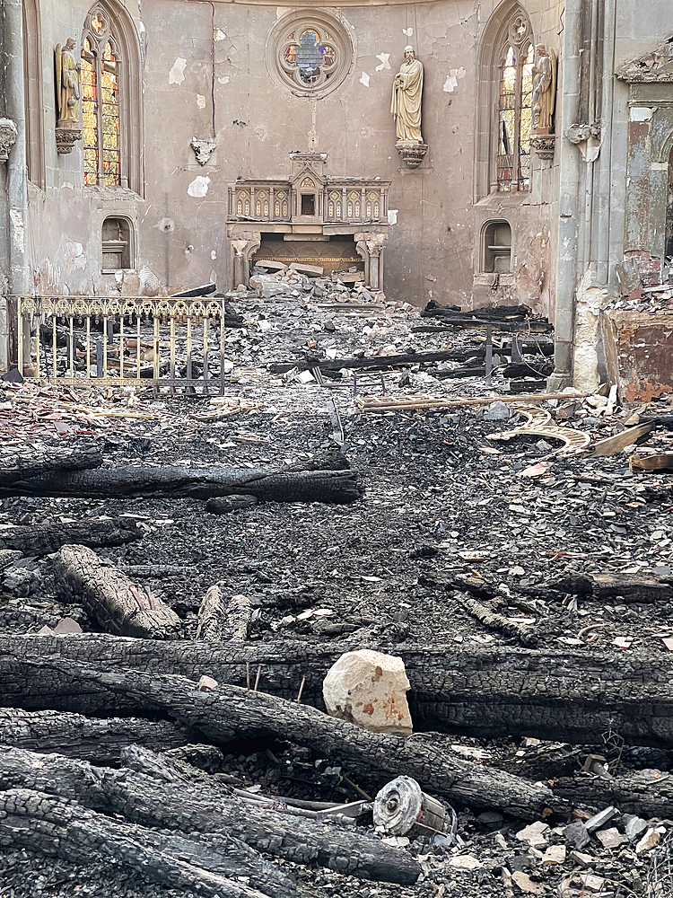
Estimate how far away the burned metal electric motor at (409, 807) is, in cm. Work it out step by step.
Edges: (372, 814), (456, 814)
True size ≈ 29.7 cm
Apparent size = 456 − 372 = 84 px
Focal length ≈ 1020 px
Depth = focal length × true size ÷ apparent size = 1020 × 29.7 ÷ 84 = 360.6 cm
